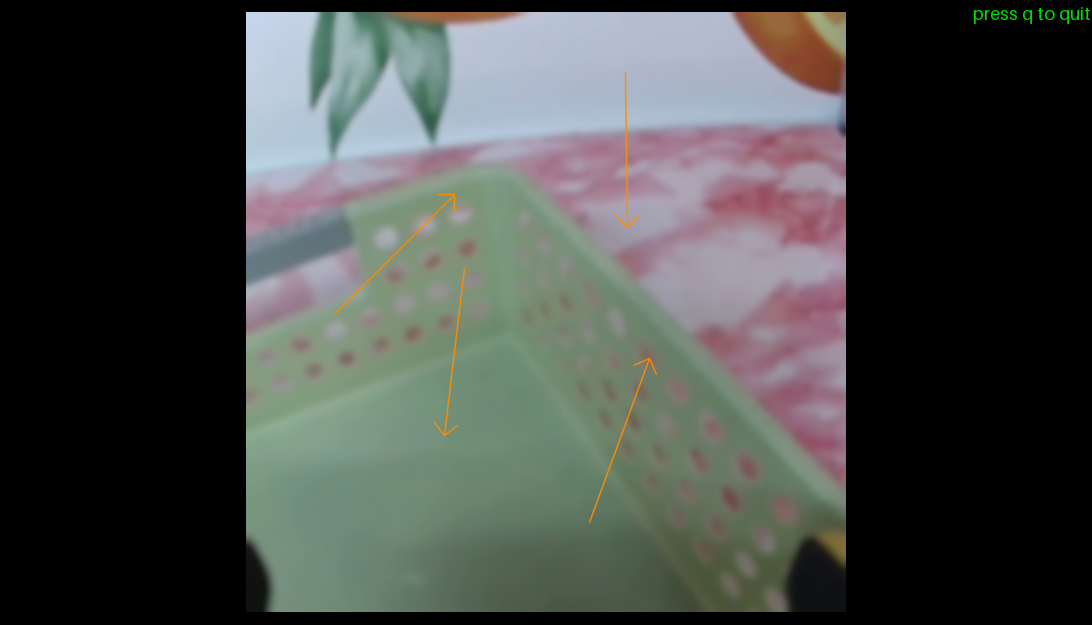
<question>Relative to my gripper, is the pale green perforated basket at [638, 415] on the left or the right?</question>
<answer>right</answer>
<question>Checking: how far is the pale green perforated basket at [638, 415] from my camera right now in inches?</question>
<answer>approximately 7.2 inches</answer>
